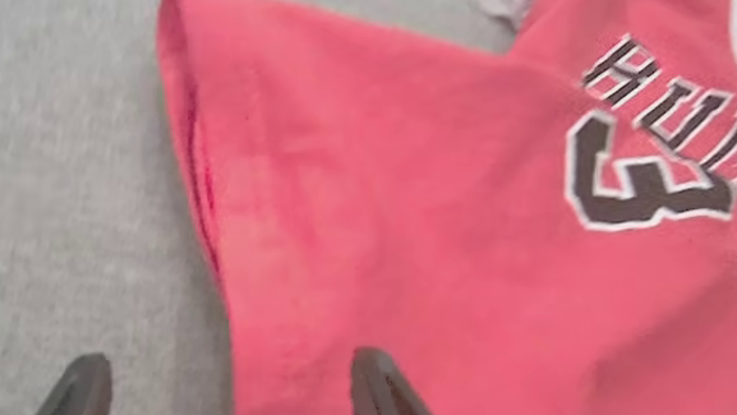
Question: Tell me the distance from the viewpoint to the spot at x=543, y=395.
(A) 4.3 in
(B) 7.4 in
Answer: B

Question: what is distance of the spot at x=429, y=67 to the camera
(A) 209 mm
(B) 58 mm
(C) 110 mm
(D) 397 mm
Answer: A

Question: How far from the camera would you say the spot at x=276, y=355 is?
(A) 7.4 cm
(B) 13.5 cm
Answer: B

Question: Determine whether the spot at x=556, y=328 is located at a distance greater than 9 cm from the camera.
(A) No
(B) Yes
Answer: B

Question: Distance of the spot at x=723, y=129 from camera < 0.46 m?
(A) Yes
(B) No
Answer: A

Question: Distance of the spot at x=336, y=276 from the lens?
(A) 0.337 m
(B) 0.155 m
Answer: B

